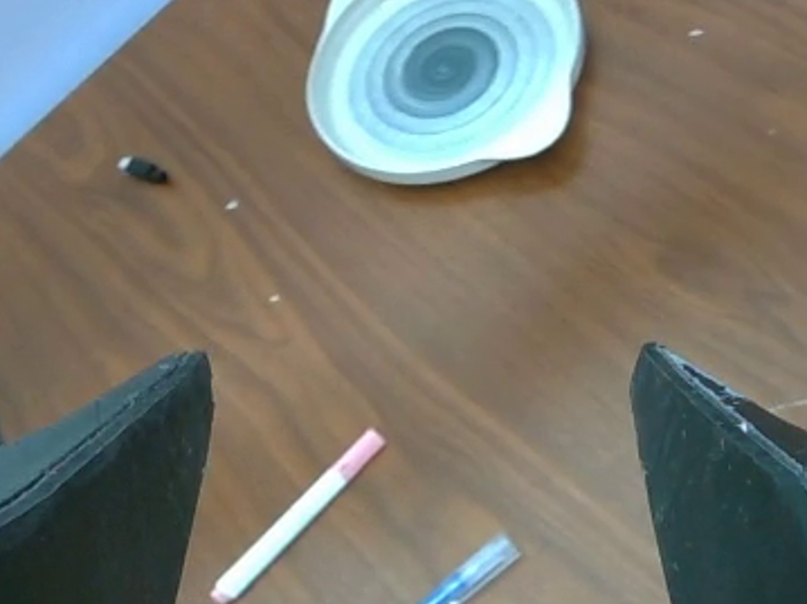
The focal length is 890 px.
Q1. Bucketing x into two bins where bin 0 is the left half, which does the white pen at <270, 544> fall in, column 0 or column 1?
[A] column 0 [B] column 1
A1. [A]

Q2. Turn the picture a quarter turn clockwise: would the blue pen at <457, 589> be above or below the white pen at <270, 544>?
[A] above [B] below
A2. [B]

